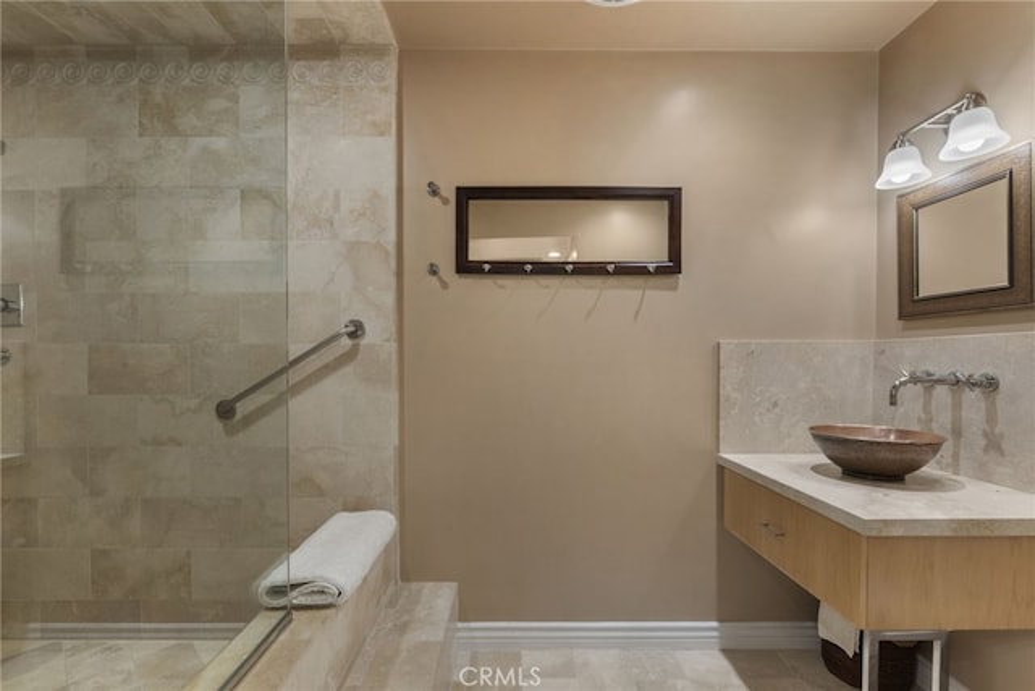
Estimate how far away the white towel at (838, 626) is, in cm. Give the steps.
Opposite edges: (817, 617), (859, 645)
Actual size ≈ 18.5 cm
Size in the image = √((859 - 817)² + (645 - 617)²) = 50 px
Focal length ≈ 530 px
Distance = focal length · actual size / size in the image = 530 · 18.5 / 50 = 196.1 cm
